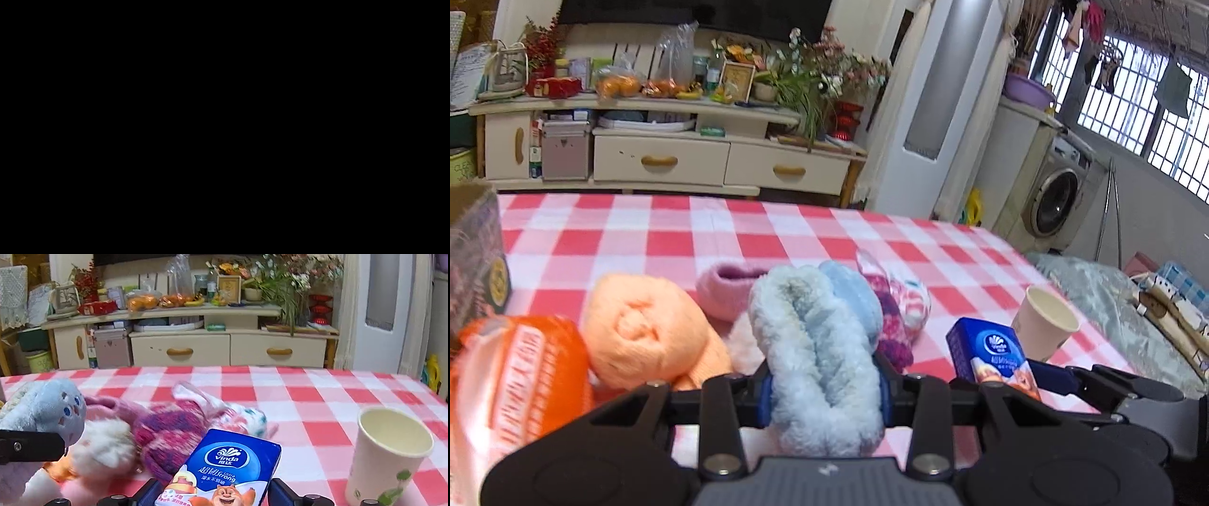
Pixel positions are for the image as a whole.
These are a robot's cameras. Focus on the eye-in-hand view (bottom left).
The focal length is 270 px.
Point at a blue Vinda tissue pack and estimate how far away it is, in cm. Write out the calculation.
Pixel: (221, 480)
Endpoints: (177, 469), (262, 502)
Size in pixels = sqrt((262 - 177)**2 + (502 - 469)**2) = 91 px
True size ~ 4.4 cm
Distance from the camera = focal length * true size / size in pixels = 270 * 4.4 / 91 = 13.1 cm
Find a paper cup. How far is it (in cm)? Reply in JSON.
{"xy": [388, 459], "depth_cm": 15.8}
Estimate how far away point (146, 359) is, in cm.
137.2
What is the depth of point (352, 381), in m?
0.442
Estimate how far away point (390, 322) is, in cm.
106.8
